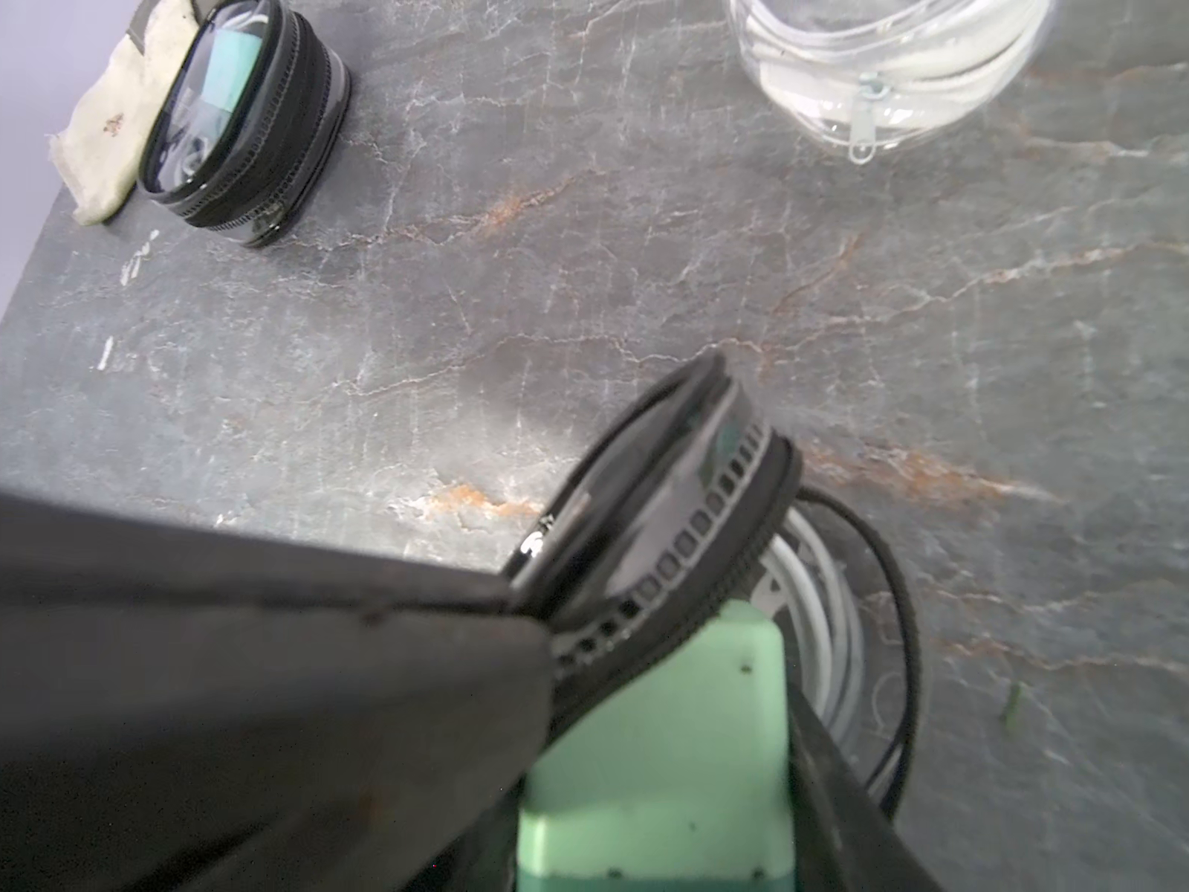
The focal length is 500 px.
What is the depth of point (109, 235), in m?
0.31
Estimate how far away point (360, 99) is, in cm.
24.0
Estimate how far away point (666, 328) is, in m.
0.15
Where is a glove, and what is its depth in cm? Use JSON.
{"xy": [107, 139], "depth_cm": 33.1}
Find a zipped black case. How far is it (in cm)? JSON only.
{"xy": [241, 124], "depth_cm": 20.8}
